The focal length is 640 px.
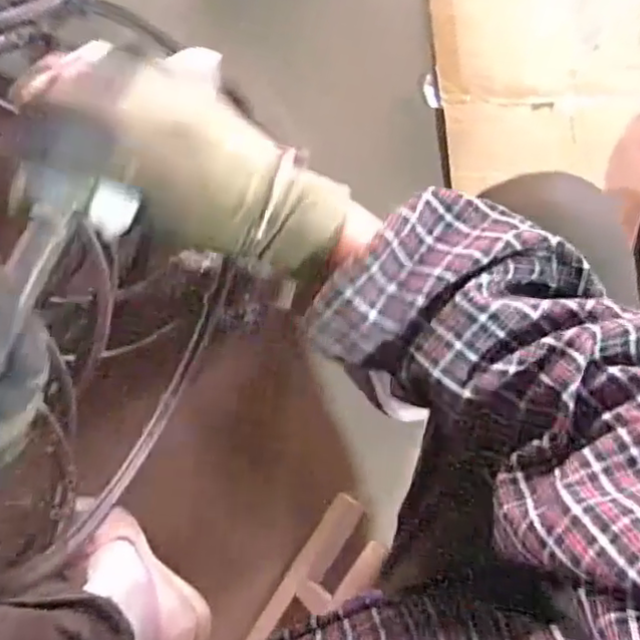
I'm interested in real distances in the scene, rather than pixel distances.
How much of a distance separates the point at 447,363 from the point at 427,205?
9.1cm

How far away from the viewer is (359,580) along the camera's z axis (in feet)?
1.78

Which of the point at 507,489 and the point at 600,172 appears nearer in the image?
the point at 507,489

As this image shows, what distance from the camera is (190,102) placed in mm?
322

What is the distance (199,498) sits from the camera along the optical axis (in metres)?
0.81

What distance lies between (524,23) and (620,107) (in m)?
0.19

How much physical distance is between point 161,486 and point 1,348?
1.826 feet

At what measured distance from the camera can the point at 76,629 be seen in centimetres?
60.1

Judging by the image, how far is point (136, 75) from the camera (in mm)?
315

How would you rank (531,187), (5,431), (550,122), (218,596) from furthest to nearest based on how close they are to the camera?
(550,122) > (218,596) > (531,187) > (5,431)

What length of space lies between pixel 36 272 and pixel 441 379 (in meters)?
0.20

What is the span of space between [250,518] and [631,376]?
58.9 cm

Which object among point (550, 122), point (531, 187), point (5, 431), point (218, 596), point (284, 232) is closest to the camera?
point (5, 431)

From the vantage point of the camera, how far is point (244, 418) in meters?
0.82

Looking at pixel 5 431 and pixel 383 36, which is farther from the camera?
pixel 383 36

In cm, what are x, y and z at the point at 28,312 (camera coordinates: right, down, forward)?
(-13.7, -0.4, 31.1)

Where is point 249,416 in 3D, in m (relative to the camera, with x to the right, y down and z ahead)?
(-0.086, 0.120, 0.819)

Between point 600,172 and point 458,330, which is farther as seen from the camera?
point 600,172

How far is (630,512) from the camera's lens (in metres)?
0.25

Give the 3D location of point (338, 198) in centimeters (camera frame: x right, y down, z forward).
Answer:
(1.2, -7.1, 36.4)

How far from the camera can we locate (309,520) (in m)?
0.83

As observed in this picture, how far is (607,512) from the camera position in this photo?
0.838 feet

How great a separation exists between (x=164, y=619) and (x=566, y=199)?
0.60m
